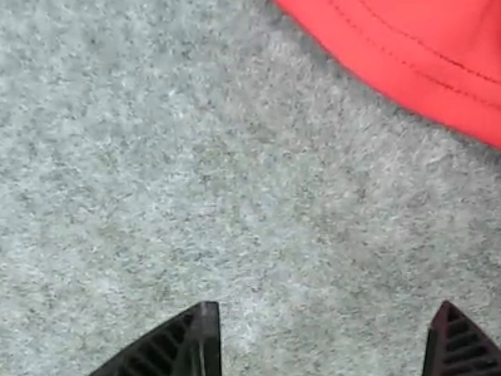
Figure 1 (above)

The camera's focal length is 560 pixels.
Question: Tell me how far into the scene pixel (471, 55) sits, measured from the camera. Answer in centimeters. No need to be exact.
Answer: 18 centimeters

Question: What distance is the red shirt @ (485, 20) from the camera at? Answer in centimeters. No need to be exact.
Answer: 18 centimeters

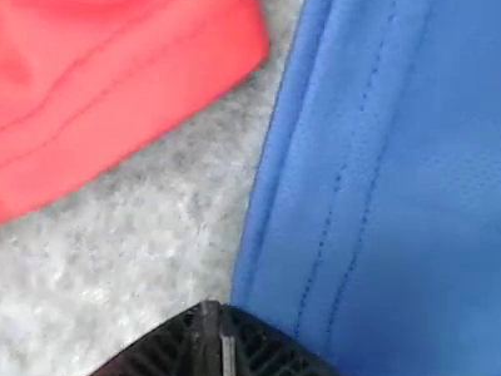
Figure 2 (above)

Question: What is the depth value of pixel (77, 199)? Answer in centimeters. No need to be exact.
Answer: 12 centimeters

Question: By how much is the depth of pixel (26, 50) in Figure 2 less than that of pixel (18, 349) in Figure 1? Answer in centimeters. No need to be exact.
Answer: 11 centimeters

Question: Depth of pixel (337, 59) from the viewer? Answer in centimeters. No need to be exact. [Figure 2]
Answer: 11 centimeters

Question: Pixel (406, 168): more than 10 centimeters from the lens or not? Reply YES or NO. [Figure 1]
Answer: YES

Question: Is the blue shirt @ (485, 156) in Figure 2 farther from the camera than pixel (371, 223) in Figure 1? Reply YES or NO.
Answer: NO

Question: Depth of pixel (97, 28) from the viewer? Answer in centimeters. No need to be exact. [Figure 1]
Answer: 19 centimeters

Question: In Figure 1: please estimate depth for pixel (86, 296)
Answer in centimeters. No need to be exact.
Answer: 21 centimeters

